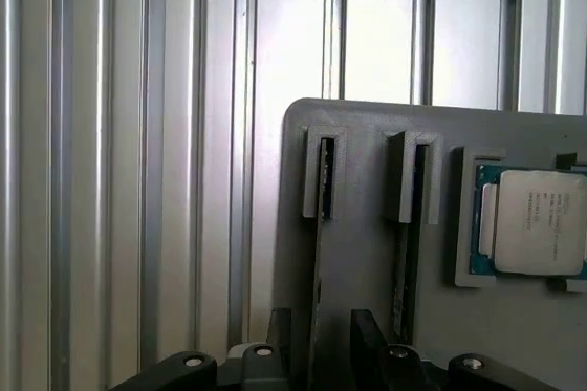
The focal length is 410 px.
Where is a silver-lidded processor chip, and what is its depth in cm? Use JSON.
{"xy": [542, 204], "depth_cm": 16.5}
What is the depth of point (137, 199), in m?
0.184
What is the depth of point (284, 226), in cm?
18.0
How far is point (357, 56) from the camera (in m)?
0.185
